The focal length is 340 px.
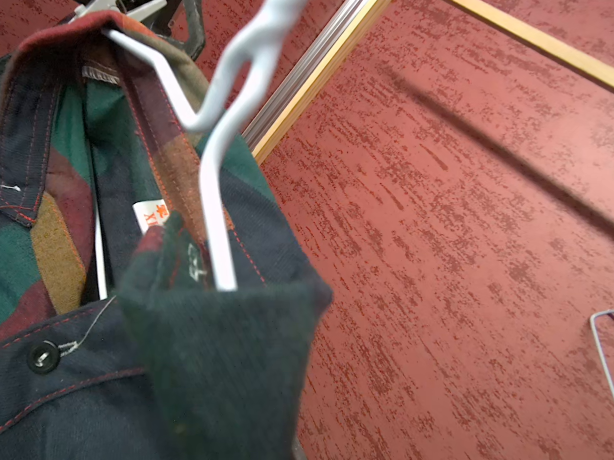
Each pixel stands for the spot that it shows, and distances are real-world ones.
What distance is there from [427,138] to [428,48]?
0.161m

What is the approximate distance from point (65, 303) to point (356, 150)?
0.606 m

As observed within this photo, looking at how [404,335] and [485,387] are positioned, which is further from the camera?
[404,335]

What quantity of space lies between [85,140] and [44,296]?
0.256 ft

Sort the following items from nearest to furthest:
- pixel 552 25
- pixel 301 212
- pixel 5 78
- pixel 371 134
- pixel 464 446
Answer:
pixel 5 78
pixel 464 446
pixel 552 25
pixel 371 134
pixel 301 212

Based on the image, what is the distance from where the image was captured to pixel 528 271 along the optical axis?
508 millimetres

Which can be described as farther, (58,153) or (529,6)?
(529,6)

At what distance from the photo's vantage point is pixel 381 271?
61.1 centimetres

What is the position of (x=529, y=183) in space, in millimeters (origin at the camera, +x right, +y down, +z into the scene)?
(295, -61, 525)

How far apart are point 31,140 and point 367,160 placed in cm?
58.2

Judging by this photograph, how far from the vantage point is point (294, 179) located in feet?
2.480

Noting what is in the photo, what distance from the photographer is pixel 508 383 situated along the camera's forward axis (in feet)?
1.631

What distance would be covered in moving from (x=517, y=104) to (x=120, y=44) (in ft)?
1.876

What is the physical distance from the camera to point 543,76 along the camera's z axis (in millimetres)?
540

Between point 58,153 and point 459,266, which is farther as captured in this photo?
point 459,266

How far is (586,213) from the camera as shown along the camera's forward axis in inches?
19.23

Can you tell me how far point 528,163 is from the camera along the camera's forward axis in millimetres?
530

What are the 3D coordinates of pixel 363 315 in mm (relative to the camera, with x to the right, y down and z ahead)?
(89, 136, 613)

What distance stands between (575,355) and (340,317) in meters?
0.305

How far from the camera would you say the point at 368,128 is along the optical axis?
26.67 inches

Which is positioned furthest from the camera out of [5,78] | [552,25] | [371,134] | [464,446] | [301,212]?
[301,212]

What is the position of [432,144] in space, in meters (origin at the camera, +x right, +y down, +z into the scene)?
(0.200, -0.135, 0.605)

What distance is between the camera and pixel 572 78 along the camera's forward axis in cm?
52.2
